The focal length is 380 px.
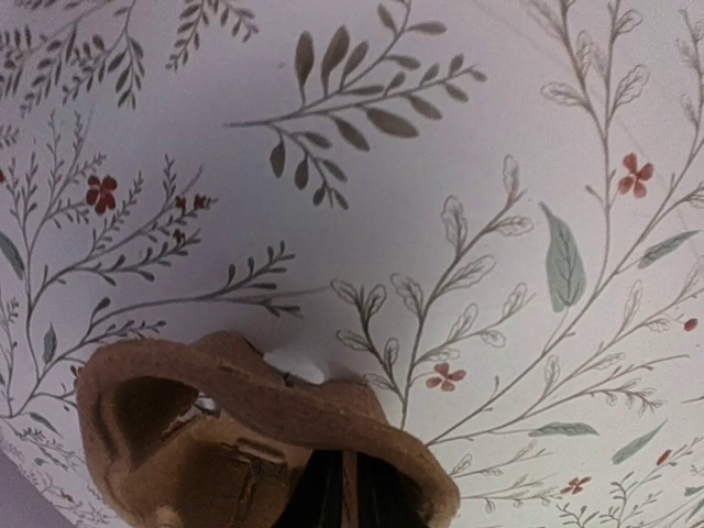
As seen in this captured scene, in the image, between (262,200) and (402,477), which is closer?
(402,477)

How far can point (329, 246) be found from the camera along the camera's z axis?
0.10 metres

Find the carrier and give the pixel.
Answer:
(242, 429)

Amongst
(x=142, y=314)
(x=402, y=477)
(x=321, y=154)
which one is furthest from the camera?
(x=142, y=314)

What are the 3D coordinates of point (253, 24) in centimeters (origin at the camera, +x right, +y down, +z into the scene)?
(-2.5, -6.2, 8.4)

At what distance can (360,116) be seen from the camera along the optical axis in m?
0.09

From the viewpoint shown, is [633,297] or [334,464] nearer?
[334,464]

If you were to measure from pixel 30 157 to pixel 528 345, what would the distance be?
188 millimetres

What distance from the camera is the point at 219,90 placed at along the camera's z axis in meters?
0.09

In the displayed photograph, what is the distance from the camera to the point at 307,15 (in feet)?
0.27

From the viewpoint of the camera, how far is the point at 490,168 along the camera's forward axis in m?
0.09

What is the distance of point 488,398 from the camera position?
0.12 m

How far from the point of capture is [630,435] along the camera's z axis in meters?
0.12

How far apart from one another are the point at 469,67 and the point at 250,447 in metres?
0.14

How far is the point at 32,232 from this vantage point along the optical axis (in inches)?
4.40

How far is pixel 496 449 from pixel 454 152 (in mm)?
110

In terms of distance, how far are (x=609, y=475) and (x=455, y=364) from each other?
0.12m

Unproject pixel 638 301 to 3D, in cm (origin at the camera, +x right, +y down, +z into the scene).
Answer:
(9.8, 1.4, 10.0)
